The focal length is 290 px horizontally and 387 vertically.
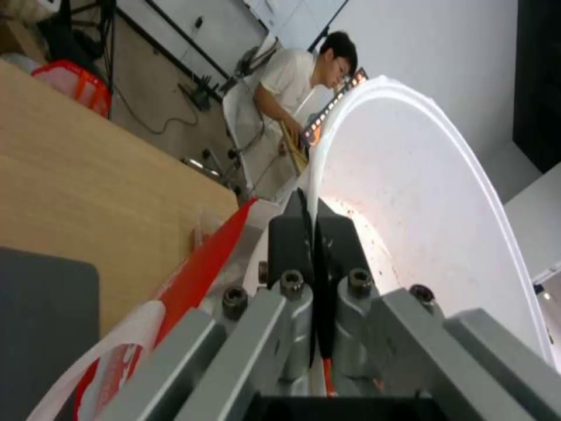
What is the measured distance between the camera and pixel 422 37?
3.278 meters

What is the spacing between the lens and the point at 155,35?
272.1cm

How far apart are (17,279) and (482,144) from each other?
5.460 metres

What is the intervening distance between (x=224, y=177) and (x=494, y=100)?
3982 millimetres

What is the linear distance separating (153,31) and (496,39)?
403.4cm

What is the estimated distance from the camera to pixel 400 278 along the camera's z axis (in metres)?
0.251

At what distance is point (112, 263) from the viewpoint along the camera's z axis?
0.435 m

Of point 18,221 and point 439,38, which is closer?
point 18,221

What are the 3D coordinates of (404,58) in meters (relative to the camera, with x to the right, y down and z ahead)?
(1.479, -1.378, 3.366)

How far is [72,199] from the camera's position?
1.424ft

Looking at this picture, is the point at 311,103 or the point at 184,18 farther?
the point at 184,18

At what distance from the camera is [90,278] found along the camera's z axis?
15.56 inches

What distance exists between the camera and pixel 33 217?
14.87 inches

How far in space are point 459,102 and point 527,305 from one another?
4575 millimetres

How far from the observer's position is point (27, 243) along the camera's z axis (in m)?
0.356

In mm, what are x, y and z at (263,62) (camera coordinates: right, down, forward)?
(-114, -813, 2049)

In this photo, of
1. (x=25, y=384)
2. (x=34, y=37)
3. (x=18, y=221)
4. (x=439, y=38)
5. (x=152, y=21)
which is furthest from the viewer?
(x=439, y=38)

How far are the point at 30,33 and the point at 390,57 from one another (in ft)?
10.614

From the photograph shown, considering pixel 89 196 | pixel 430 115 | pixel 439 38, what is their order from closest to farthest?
pixel 430 115 → pixel 89 196 → pixel 439 38

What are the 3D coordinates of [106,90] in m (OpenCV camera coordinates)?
(-0.846, -0.449, 1.382)

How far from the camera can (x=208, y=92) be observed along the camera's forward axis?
3209 mm

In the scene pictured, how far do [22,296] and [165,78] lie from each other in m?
2.736

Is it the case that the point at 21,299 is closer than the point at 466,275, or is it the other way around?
the point at 466,275
